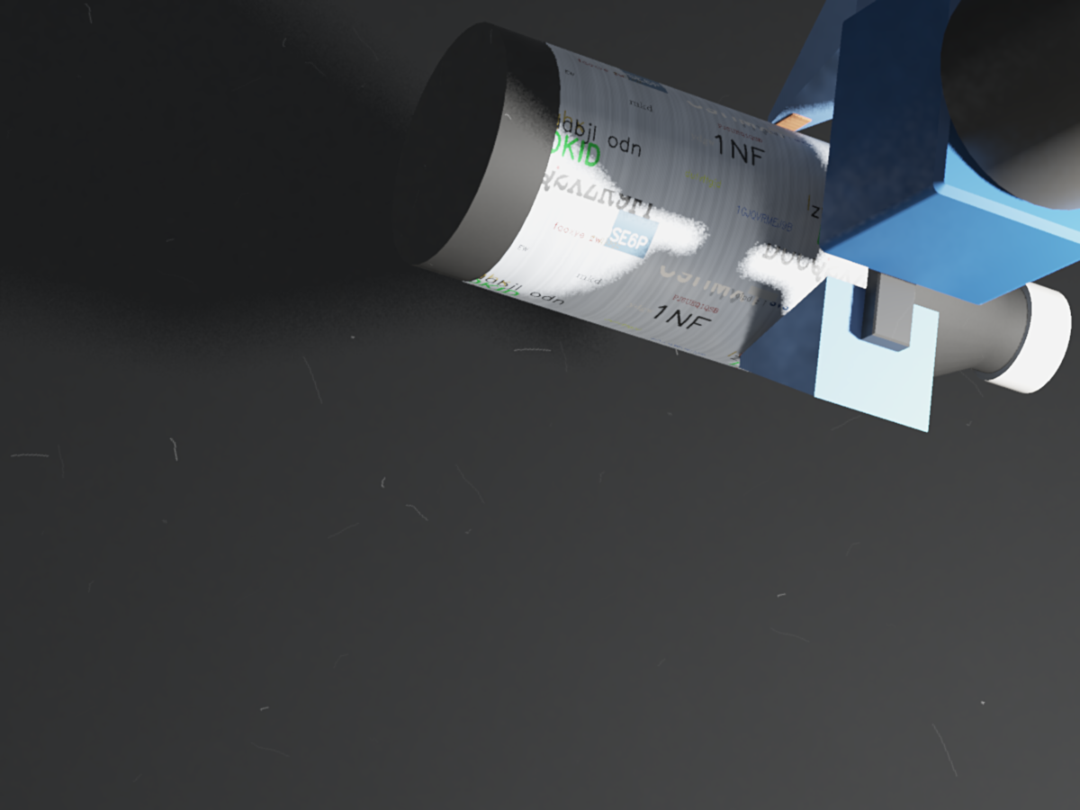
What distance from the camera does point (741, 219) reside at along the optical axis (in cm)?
73.2

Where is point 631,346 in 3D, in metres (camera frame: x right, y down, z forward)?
(0.033, -0.021, 1.049)

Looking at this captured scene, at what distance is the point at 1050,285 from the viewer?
3.476 ft

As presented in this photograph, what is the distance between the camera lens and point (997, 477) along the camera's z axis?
1.03 m

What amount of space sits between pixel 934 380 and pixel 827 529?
7.1cm

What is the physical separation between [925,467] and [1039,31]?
427mm

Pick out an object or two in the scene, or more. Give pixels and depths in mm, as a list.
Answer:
- bottle (651, 211): 722 mm

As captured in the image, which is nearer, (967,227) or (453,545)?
(967,227)

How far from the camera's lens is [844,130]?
0.69m

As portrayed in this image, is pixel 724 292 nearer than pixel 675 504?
Yes

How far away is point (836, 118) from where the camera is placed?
0.70 meters

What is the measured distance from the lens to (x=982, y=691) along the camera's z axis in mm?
999

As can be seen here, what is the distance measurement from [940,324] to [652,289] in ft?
0.27

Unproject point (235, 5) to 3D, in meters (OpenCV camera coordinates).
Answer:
(-0.117, -0.153, 1.105)

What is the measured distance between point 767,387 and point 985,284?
35.2cm

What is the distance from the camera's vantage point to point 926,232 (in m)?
0.67

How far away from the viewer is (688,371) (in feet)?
3.43

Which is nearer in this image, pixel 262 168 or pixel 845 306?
pixel 845 306
